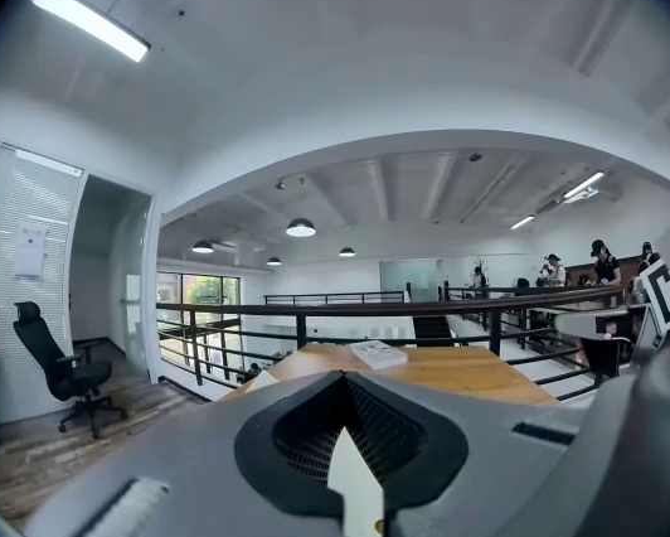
Which is further into the scene, the surface at [275, 208] or the table at [475, 371]?
the surface at [275, 208]
Say the depth of the surface at [188, 207].
approx. 1.98 m
I need to know which is nearer the camera, the surface at [450, 383] or the surface at [287, 141].
the surface at [450, 383]
Tell me the distance from the viewpoint to the surface at [345, 145].
approx. 1.30 m
Taking depth into account, what's the distance between the table at [475, 371] and the surface at [450, 383]?
approx. 0.15 m
The surface at [345, 145] is how far from the surface at [275, 208]?
approx. 4.46 m
Depth reading at the surface at [462, 141]?
approx. 1.12 m
Estimate, in the real 3D scene, the distance from the surface at [462, 141] to the surface at [238, 257].
approx. 5.65 m
